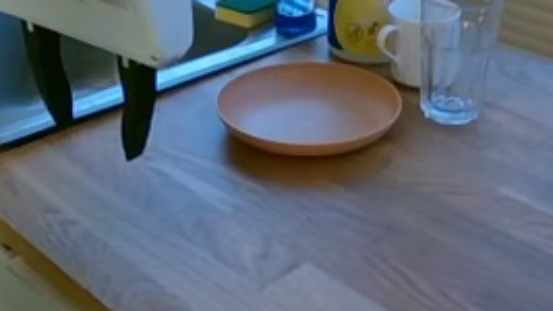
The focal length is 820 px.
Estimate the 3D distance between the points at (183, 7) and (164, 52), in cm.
3.5
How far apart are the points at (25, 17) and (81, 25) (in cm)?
7.9
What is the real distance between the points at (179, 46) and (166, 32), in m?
0.017
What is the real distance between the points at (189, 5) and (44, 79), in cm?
17.3
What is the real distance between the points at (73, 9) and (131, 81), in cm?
6.7
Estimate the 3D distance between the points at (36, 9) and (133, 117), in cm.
11.1
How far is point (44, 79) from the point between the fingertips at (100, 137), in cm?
6.5
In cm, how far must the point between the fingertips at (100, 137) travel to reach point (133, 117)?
6.8
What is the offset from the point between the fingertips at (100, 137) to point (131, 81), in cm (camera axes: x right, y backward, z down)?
4.2, 7.5, -3.8
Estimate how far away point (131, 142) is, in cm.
64.3
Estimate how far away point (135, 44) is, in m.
0.576
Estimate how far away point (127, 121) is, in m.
0.632
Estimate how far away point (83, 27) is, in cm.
60.3
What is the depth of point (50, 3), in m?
0.614
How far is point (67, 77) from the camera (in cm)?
68.6
